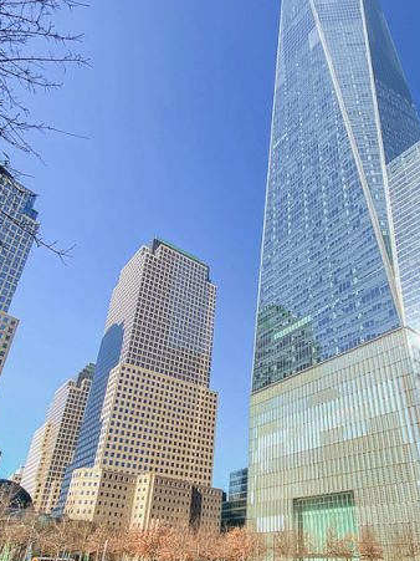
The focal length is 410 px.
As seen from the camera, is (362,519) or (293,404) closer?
(362,519)

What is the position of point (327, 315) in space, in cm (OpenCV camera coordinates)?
(2231, 703, 7448)

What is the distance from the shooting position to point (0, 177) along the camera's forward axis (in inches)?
217

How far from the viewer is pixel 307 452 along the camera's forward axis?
6186cm

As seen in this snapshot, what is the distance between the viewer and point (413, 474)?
46.8m

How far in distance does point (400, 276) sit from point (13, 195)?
72.0 metres

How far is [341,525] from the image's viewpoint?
171ft

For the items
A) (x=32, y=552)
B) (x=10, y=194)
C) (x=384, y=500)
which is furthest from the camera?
(x=32, y=552)

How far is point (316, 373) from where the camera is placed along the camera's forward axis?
225 feet

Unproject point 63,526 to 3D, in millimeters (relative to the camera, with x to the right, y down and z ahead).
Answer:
(-26433, 45508, 72236)

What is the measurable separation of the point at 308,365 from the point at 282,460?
57.8 ft

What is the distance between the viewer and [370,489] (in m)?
50.2

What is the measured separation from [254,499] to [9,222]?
72987 mm

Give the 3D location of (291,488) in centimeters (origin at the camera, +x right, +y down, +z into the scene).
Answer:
(1336, 3403, 6100)

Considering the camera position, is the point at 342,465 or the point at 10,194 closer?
the point at 10,194

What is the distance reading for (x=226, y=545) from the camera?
5741 cm

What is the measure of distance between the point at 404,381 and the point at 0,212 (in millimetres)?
58848

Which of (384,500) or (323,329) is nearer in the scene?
(384,500)

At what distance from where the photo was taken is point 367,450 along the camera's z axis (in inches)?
2094

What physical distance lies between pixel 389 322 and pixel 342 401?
47.1 feet

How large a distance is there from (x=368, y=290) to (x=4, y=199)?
69.9 meters

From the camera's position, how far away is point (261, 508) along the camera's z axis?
210 feet

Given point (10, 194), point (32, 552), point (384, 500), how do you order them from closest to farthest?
point (10, 194), point (384, 500), point (32, 552)
